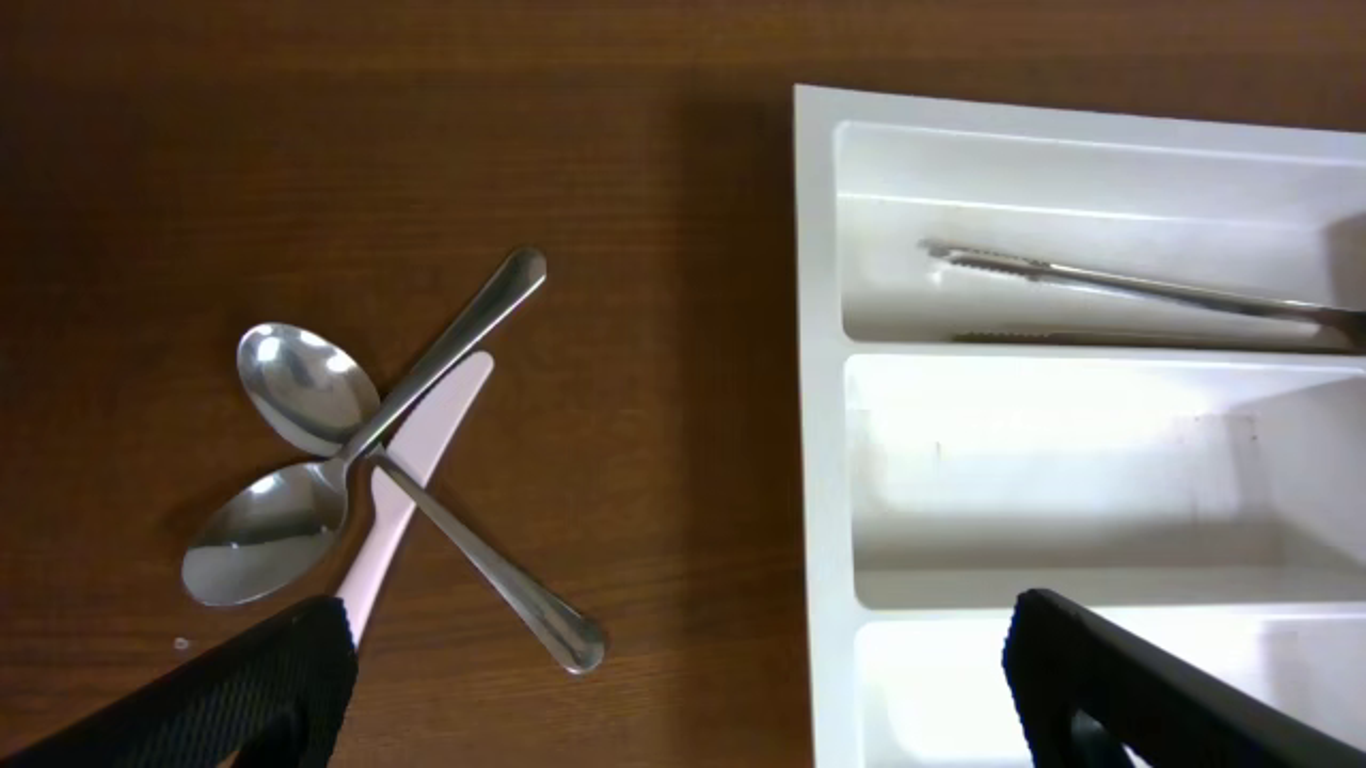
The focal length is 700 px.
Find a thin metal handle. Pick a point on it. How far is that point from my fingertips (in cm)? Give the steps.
Where the fingertips would meet: pixel (678, 631), depth ≈ 9.5 cm
Thin metal handle: pixel (566, 632), depth ≈ 28.3 cm
Forward = object depth − fingertip depth = 28.3 − 9.5 = 18.8 cm
Right of the fingertips ≈ -4.8 cm
Down from the fingertips ≈ 6.7 cm
Straight-line distance = √(forward² + right² + down²) = √(18.8² + (-4.8)² + 6.7²) = 20.5 cm
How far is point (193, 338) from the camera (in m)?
0.293
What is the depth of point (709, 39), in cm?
35.4
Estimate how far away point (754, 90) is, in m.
0.350
